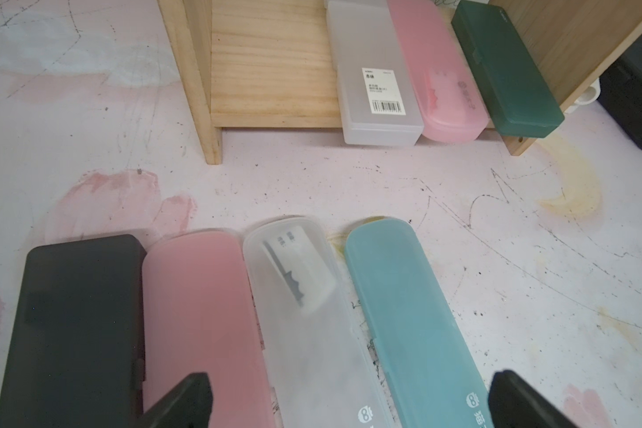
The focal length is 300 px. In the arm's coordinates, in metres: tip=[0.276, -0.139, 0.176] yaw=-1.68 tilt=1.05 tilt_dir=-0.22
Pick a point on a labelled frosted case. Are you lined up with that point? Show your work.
Labelled frosted case: at (373, 67)
Going straight down, the gripper lands at: (312, 408)
Offset right in the image ≈ 0.033 m
Offset up in the image ≈ 0.261 m
Image right, in the arm's axes = (cos(yaw), sin(yaw)) = (cos(-1.68), sin(-1.68)) = (-0.109, -0.994)
Image up, in the arm's axes = (-sin(yaw), cos(yaw)) = (0.994, -0.109)
Move = offset right × image right + offset up × image up = 0.033 × (-0.109, -0.994) + 0.261 × (0.994, -0.109) = (0.256, -0.061) m
Goal = tip + move = (0.276, -0.139) + (0.256, -0.061) = (0.532, -0.200) m
Length of the move = √(0.256² + (-0.061)²) = 0.263 m
Lined up (within 0.02 m)? 0.263 ≥ 0.02, so no
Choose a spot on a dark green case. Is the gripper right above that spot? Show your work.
Dark green case: at (505, 72)
Going straight down, the gripper lands at: (312, 408)
Offset right in the image ≈ 0.190 m
Offset up in the image ≈ 0.305 m
Image right, in the arm's axes = (cos(yaw), sin(yaw)) = (cos(-1.68), sin(-1.68)) = (-0.109, -0.994)
Image up, in the arm's axes = (-sin(yaw), cos(yaw)) = (0.994, -0.109)
Move = offset right × image right + offset up × image up = 0.190 × (-0.109, -0.994) + 0.305 × (0.994, -0.109) = (0.282, -0.222) m
Goal = tip + move = (0.276, -0.139) + (0.282, -0.222) = (0.558, -0.361) m
Length of the move = √(0.282² + (-0.222)²) = 0.359 m
Lined up (within 0.02 m)? 0.359 ≥ 0.02, so no
